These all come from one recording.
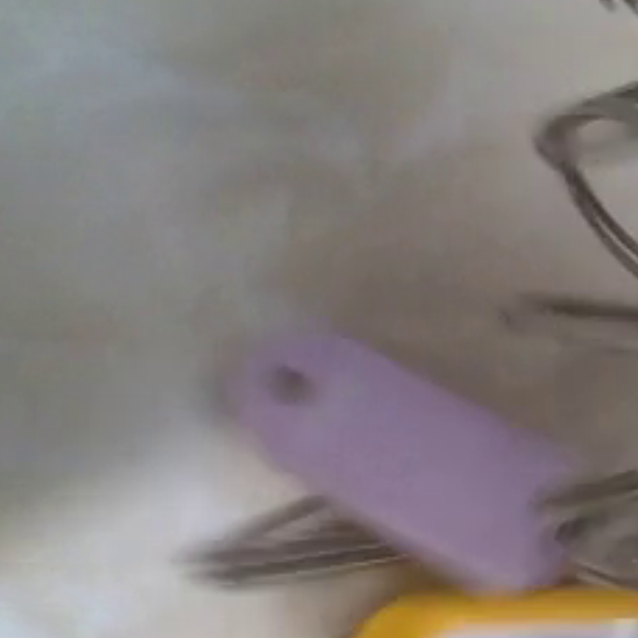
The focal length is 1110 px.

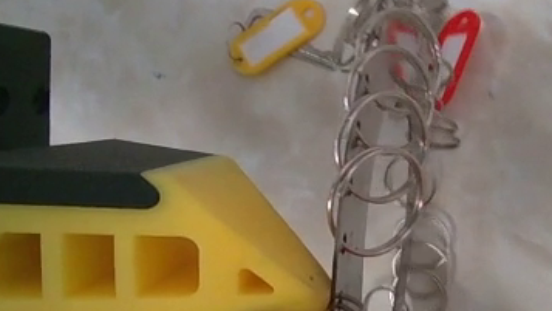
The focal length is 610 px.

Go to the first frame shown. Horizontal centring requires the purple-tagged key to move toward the left.
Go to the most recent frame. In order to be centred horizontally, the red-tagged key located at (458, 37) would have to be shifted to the left.
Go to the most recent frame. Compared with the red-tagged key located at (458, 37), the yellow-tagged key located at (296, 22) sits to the left in the photo.
